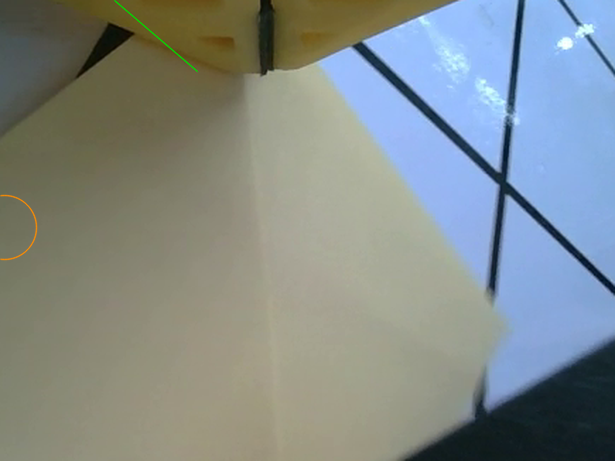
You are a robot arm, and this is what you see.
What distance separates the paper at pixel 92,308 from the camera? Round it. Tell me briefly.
That's 7 cm.
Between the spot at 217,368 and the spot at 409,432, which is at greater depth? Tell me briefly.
It's the spot at 409,432.
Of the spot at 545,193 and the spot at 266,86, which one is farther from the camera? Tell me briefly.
The spot at 545,193 is the more distant one.
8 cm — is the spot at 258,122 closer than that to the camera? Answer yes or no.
No.
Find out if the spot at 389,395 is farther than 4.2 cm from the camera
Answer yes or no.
Yes.
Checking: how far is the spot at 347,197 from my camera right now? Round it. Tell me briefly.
It's 11 cm away.
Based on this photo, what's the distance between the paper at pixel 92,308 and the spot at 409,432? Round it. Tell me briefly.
About 6 cm, straight-line.
